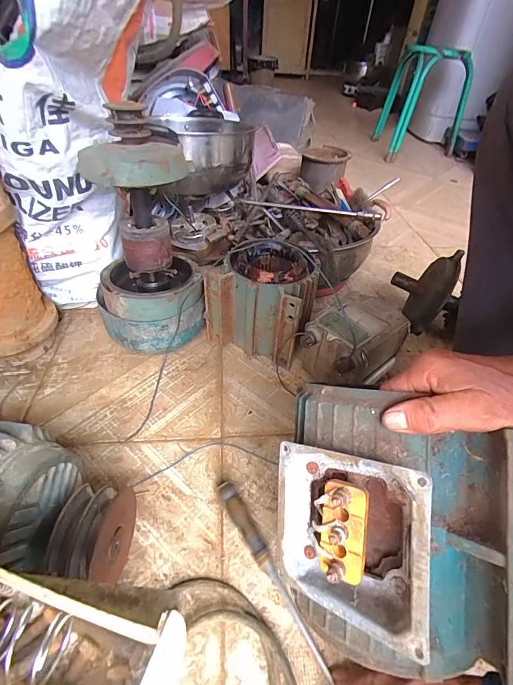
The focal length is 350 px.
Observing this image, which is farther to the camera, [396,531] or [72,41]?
[72,41]

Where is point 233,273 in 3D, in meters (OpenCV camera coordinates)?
(-0.038, -0.112, 0.572)

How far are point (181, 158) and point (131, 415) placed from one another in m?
0.39

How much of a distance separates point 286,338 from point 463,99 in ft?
5.76

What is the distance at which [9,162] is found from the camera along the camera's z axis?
1.594ft

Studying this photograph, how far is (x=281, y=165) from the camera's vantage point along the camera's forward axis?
1101 mm

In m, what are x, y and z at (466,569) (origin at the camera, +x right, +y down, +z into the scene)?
(0.159, 0.172, 0.266)

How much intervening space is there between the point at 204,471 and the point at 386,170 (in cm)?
156.4

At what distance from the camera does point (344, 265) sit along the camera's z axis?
719 mm

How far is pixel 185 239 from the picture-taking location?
83.0 centimetres

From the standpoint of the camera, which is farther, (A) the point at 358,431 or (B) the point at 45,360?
(B) the point at 45,360

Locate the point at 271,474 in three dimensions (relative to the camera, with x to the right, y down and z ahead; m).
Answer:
(0.022, 0.184, 0.492)

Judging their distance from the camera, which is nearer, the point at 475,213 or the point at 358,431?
the point at 358,431

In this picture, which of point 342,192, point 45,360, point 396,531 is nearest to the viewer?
point 396,531

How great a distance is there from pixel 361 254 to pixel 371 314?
227 mm

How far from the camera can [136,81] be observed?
3.656 feet

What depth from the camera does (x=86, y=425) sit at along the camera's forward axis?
539 mm

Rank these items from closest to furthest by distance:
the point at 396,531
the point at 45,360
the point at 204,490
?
1. the point at 396,531
2. the point at 204,490
3. the point at 45,360

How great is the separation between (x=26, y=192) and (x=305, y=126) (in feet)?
4.01

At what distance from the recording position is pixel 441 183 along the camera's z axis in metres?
1.41

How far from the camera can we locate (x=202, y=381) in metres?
0.61

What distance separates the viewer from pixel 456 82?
167.1 centimetres
